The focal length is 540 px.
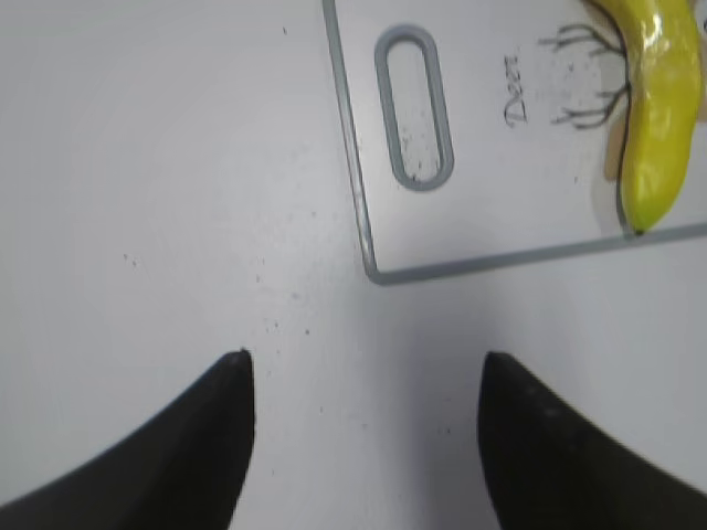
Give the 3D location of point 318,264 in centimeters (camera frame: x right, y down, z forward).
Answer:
(-2.5, 1.0, 35.8)

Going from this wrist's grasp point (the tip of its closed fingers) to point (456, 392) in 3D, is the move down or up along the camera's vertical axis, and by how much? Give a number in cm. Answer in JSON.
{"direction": "down", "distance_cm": 6.2}

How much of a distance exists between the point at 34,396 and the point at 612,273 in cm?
38.9

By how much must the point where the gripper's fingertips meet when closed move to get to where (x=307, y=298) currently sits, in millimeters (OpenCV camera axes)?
(-35, 1, 239)

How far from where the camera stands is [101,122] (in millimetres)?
360

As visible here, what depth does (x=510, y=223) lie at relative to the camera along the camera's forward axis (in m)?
0.349

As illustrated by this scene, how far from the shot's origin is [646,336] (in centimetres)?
35.4

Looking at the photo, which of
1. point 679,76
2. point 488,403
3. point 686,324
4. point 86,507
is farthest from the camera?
point 686,324

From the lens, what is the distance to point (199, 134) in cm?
35.8

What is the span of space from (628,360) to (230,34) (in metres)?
0.334

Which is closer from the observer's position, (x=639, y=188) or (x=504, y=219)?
(x=639, y=188)

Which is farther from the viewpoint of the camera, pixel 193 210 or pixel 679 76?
pixel 193 210

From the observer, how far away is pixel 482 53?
1.138ft

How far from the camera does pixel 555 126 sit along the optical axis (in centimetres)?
34.6

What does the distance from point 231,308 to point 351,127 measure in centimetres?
14.3

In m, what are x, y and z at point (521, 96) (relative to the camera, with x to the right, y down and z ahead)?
(0.105, -0.097, 0.346)

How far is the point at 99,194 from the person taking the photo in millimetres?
360

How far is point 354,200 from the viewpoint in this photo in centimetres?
35.6

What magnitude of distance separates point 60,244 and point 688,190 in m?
0.407

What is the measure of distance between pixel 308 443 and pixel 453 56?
0.269 m

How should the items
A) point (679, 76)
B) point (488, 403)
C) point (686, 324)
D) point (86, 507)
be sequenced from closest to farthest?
point (86, 507), point (488, 403), point (679, 76), point (686, 324)

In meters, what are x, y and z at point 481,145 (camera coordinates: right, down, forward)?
(0.079, -0.067, 0.348)

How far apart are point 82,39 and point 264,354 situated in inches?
9.43

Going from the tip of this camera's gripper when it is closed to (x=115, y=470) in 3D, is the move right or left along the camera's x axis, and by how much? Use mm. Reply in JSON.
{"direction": "left", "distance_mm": 35}

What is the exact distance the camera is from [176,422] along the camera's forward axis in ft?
0.286

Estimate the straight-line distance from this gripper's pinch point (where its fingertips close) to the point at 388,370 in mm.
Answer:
244
